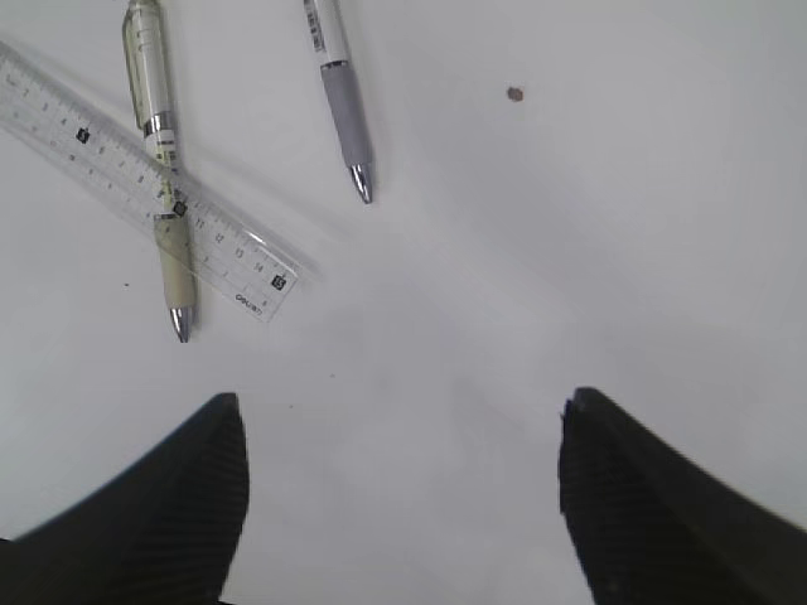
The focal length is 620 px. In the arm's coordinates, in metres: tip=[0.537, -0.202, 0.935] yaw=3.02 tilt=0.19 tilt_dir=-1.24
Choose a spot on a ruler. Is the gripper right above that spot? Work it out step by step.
Ruler: pixel (245, 264)
Spot straight below the gripper: (422, 253)
Gap right in the image ≈ -0.070 m
Gap up in the image ≈ -0.002 m
Image right, in the arm's axes = (cos(yaw), sin(yaw)) = (cos(3.02), sin(3.02)) = (-0.993, 0.121)
Image up, in the arm's axes = (-sin(yaw), cos(yaw)) = (-0.121, -0.993)
Move = gap right * image right + gap up * image up = -0.070 * (-0.993, 0.121) + (-0.002) * (-0.121, -0.993) = (0.070, -0.006) m
New position = tip + move = (0.537, -0.202) + (0.070, -0.006) = (0.607, -0.208) m
Distance to move = sqrt(0.070^2 + (-0.006)^2) = 0.070 m
Lined up (within 0.02 m)? 0.070 >= 0.02, so no
